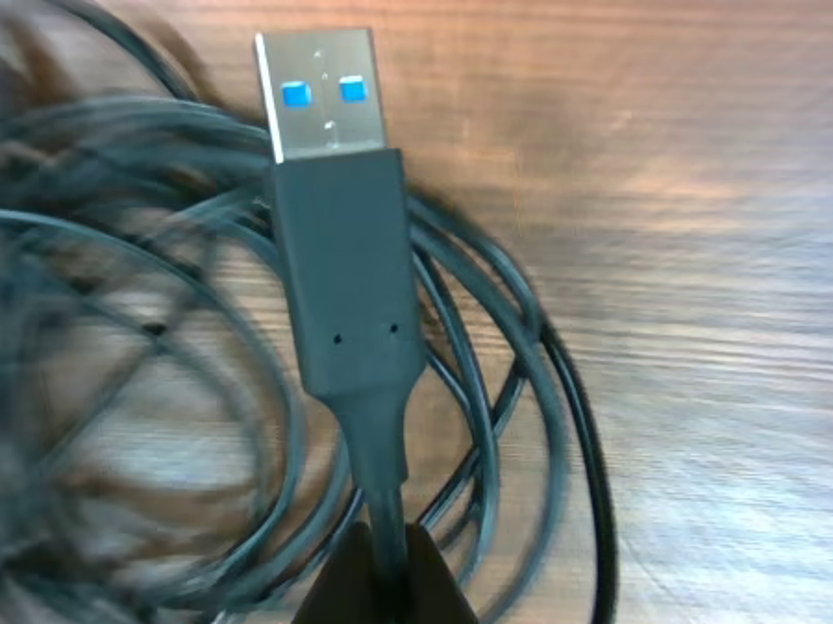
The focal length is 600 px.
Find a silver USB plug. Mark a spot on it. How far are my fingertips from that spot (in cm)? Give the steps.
Where the fingertips would meet: at (387, 552), depth ≈ 9.5 cm
Silver USB plug: at (317, 71), depth ≈ 7.7 cm
Forward = object depth - fingertip depth = 7.7 - 9.5 = -1.8 cm
Right of the fingertips ≈ -0.9 cm
Down from the fingertips ≈ -6.8 cm
Distance = sqrt(forward^2 + right^2 + down^2) = sqrt((-1.8)^2 + (-0.9)^2 + (-6.8)^2) = 7.1 cm
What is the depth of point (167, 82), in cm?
10.7
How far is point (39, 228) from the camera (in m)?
0.116
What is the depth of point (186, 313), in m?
0.122
